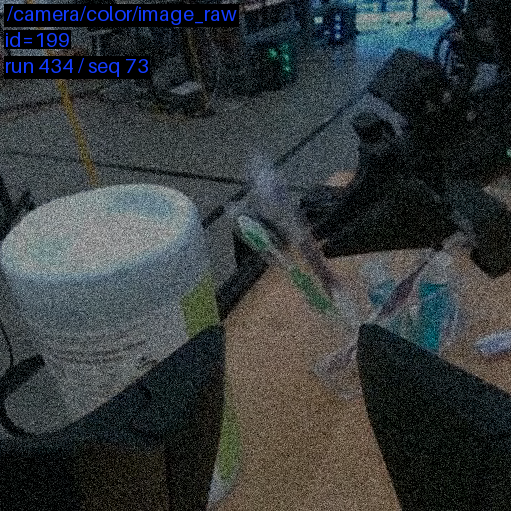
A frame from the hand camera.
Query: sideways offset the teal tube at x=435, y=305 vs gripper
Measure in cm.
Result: 15.1 to the right
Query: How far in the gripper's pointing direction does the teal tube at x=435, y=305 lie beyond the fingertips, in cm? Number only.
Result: 26.2
